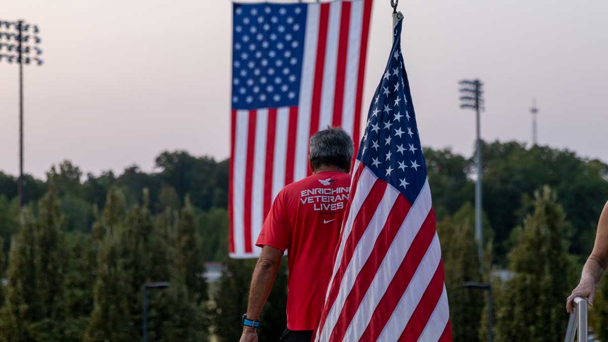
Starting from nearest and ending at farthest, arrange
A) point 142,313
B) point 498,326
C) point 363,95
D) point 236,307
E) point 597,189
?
point 363,95, point 498,326, point 142,313, point 236,307, point 597,189

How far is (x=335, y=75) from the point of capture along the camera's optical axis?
1004 cm

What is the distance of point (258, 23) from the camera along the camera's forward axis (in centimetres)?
1034

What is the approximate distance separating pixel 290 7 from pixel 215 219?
48.8 metres

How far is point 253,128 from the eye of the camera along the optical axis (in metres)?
10.2

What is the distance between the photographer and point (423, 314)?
4.12 metres

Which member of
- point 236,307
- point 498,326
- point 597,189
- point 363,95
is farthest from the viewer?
point 597,189

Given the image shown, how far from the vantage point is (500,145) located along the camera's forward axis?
73438 millimetres

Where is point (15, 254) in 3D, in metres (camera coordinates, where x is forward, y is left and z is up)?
(23.02, 7.68, -2.21)

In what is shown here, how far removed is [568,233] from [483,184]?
151ft

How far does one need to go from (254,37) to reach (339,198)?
241 inches

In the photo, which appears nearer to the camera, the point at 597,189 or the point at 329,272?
the point at 329,272

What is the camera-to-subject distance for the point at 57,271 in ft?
76.8

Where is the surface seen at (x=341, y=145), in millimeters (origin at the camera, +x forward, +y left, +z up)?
(4625, -199, 135)

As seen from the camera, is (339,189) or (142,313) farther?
(142,313)

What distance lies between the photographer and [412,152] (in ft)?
14.0

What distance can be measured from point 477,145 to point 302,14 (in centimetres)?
3952

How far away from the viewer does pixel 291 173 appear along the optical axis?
33.1 feet

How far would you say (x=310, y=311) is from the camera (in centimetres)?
456

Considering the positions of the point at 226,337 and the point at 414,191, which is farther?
the point at 226,337

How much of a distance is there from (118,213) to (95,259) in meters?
3.39

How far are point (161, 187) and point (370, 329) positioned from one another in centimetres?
6030

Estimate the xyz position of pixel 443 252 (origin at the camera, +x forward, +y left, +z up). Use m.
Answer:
(33.41, -5.39, -3.13)
